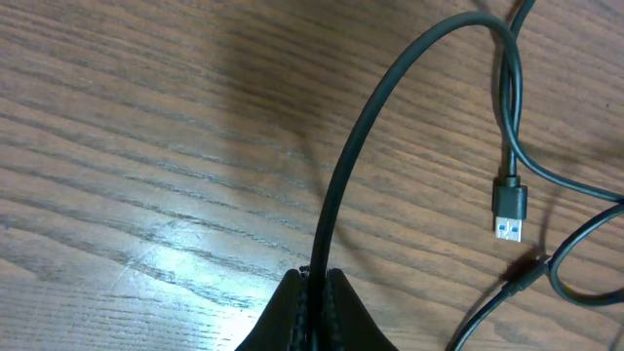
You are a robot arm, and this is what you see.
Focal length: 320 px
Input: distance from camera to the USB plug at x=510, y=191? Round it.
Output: Approx. 7 inches
